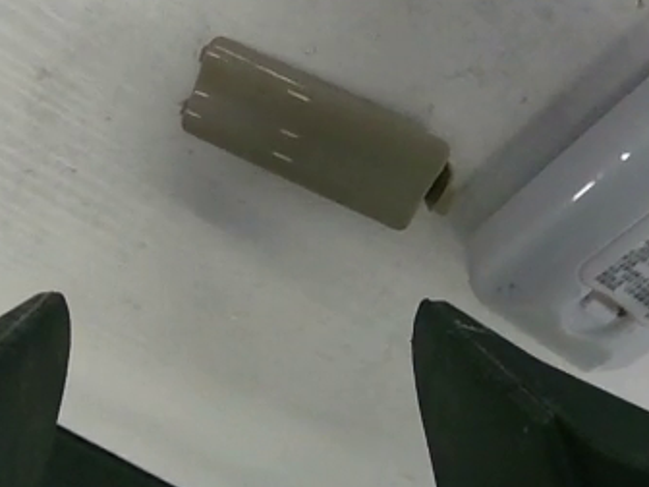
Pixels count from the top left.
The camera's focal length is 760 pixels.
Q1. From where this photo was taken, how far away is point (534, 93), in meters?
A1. 0.161m.

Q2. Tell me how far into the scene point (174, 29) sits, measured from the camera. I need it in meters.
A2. 0.157m.

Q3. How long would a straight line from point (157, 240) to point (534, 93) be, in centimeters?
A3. 9.5cm.

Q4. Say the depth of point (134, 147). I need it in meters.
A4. 0.174m.

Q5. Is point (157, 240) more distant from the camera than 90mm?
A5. Yes.

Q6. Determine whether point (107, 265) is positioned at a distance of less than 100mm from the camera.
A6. No.

